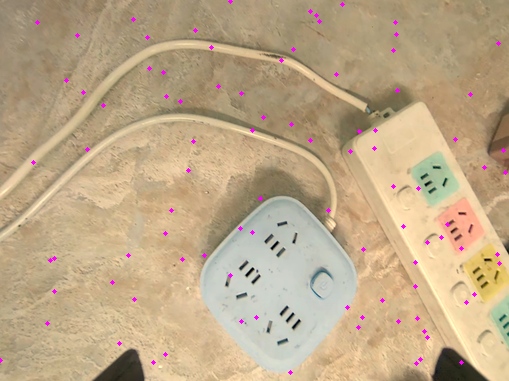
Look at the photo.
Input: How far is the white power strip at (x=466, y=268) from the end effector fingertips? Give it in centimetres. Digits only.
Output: 21.5
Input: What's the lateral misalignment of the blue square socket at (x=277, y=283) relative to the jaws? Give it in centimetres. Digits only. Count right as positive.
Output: -0.8
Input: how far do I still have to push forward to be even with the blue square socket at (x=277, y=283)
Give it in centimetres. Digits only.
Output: 10.3
